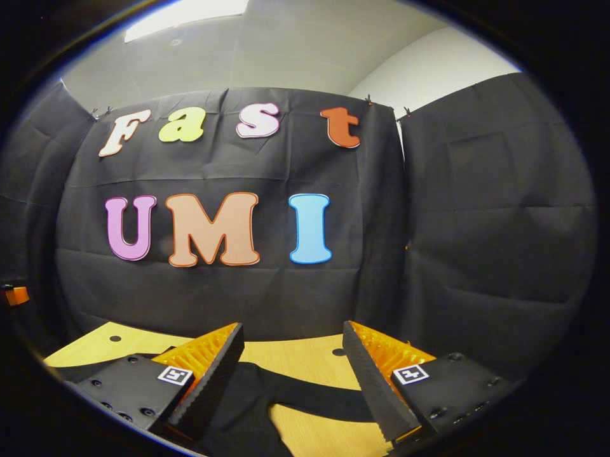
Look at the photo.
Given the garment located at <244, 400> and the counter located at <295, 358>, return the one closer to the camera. The garment is in front.
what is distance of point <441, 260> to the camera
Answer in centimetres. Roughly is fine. The camera is 76 centimetres from point <441, 260>.
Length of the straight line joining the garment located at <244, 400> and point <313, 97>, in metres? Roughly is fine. My estimate is 1.37 metres.
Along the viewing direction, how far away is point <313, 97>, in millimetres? 885 millimetres from the camera.
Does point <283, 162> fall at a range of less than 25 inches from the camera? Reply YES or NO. NO
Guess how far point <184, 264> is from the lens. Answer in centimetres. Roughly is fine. Estimated at 69 centimetres.
